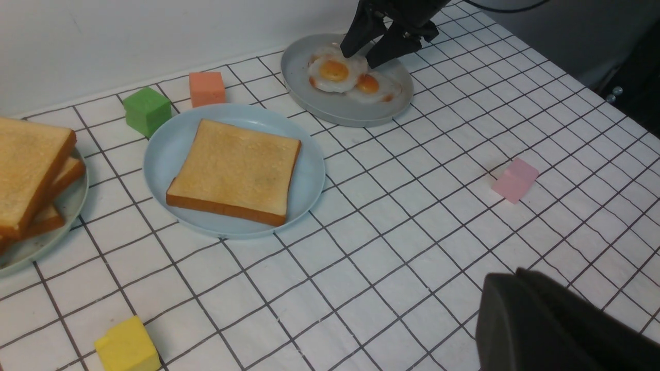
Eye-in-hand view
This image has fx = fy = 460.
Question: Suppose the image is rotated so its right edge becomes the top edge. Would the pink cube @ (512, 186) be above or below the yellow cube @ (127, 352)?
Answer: above

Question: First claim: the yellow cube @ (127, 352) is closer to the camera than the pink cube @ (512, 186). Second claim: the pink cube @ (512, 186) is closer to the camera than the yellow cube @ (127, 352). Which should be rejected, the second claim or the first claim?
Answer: the second claim

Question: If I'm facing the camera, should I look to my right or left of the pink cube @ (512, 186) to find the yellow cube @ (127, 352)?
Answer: right

